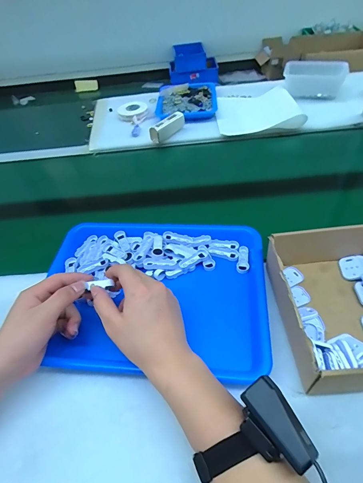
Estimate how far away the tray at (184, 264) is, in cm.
44.5
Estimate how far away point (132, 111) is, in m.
0.84
